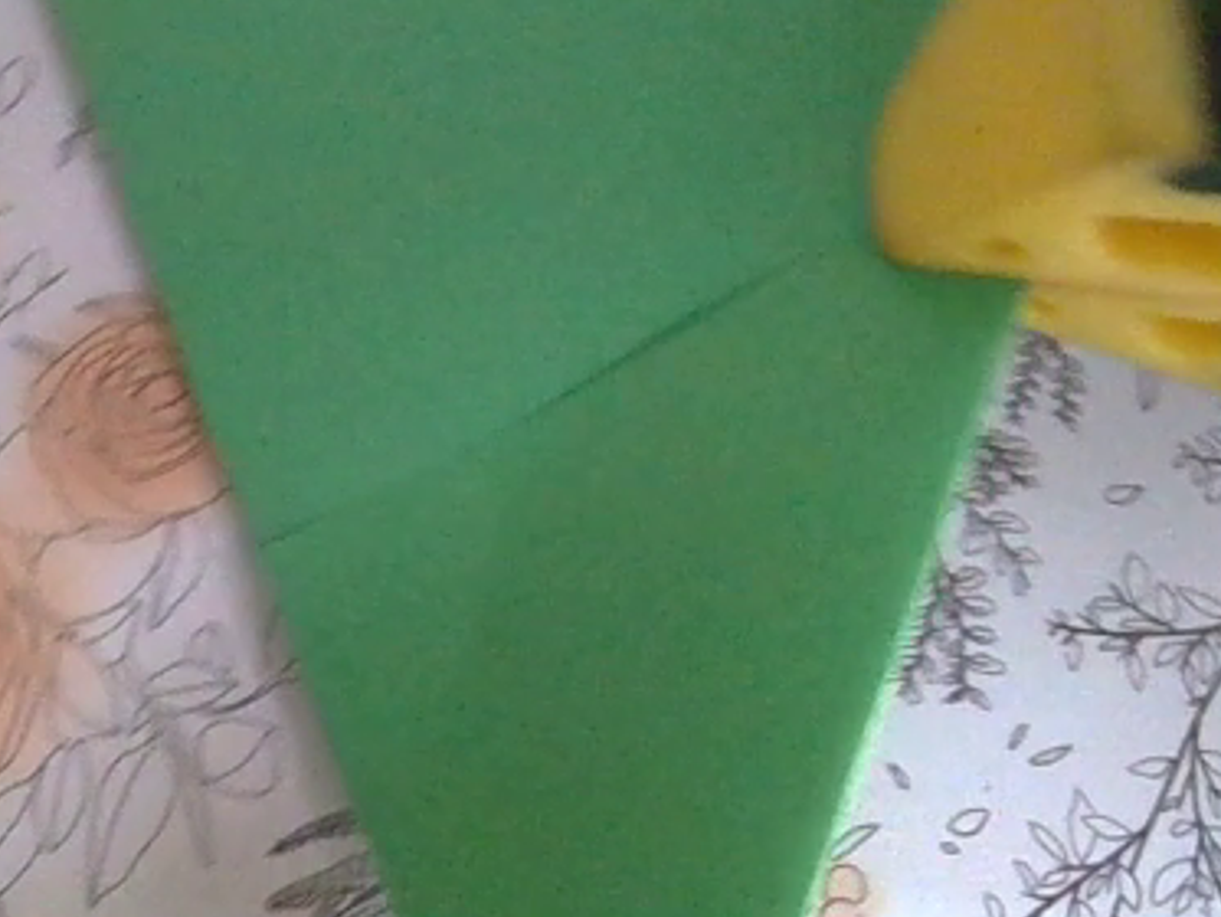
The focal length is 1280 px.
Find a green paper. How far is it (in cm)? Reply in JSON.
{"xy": [489, 63], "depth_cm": 14.7}
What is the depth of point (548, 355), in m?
0.137
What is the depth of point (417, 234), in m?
0.145
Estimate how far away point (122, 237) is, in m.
0.159
